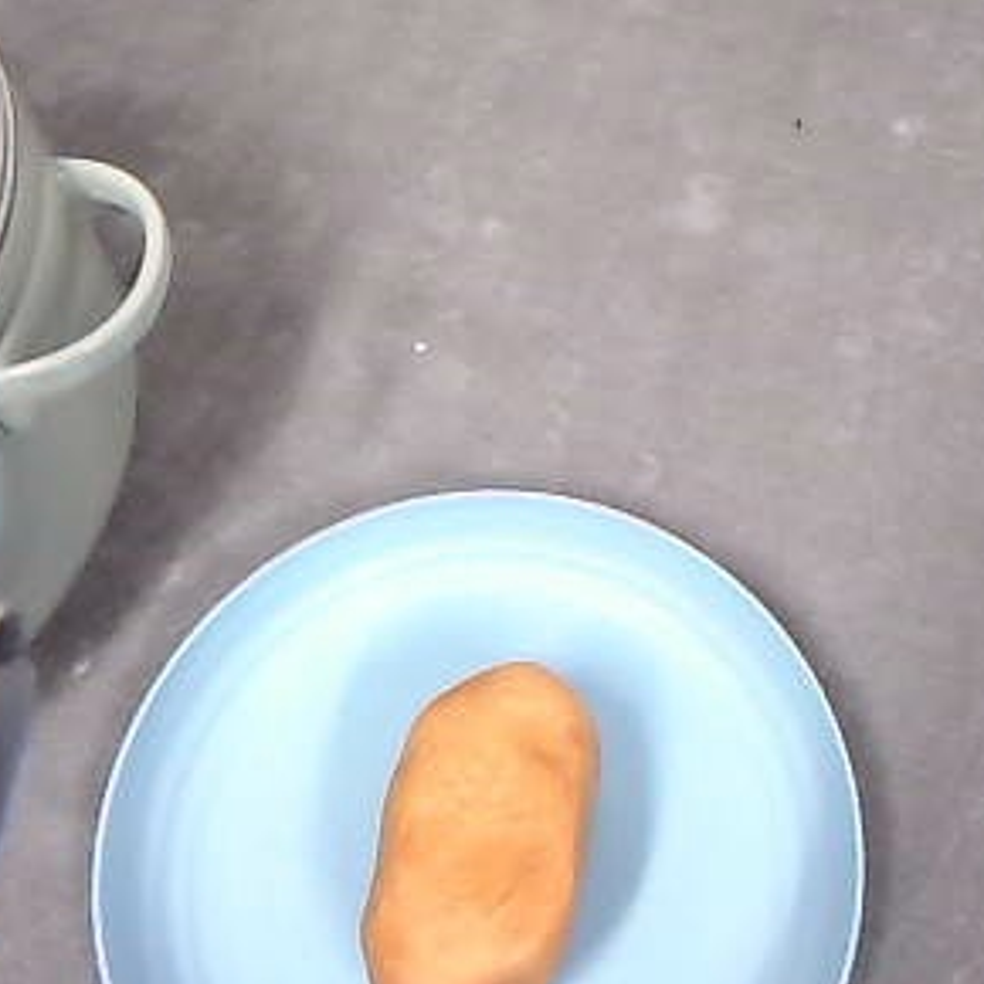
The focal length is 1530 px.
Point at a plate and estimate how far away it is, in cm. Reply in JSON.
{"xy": [707, 965], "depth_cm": 40.2}
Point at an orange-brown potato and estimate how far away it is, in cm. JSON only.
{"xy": [497, 778], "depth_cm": 37.4}
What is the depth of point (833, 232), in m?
0.54
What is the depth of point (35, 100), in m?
0.58
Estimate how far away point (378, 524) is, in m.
0.45
